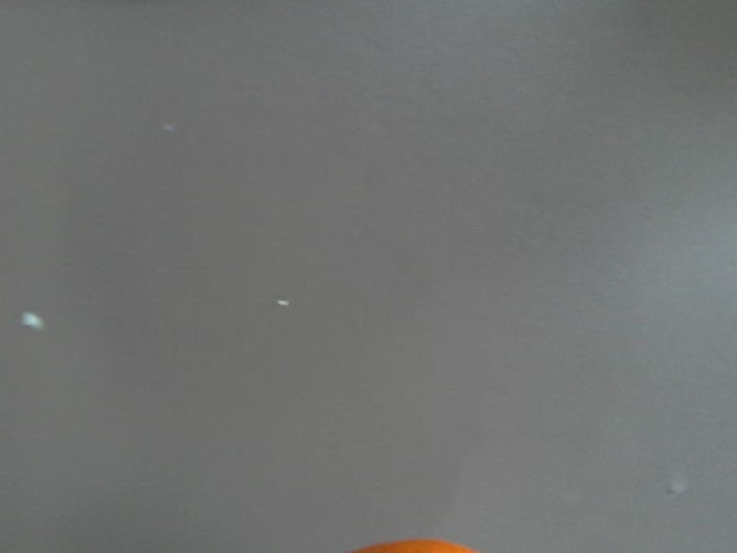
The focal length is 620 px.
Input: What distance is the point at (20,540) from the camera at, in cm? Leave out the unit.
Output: 20.4
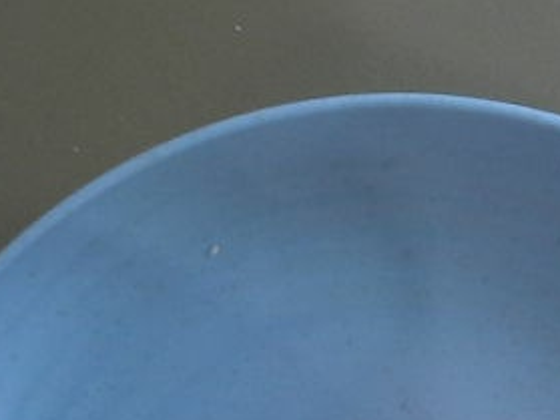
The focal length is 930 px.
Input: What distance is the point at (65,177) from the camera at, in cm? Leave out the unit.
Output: 21.2
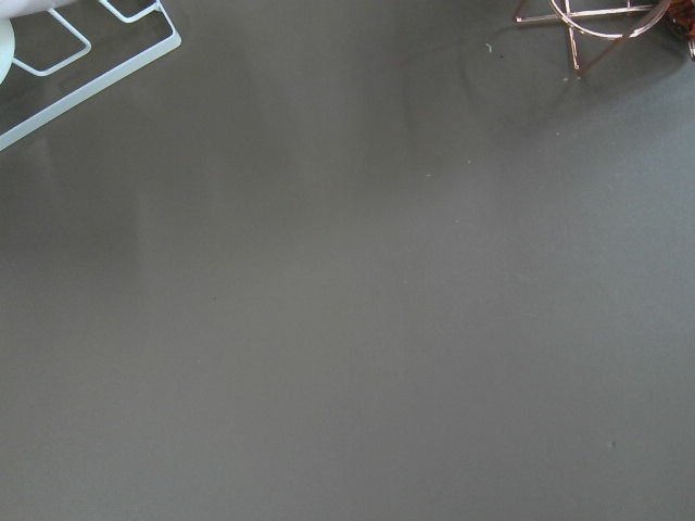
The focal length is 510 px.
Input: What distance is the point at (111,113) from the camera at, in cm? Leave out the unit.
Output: 36.8
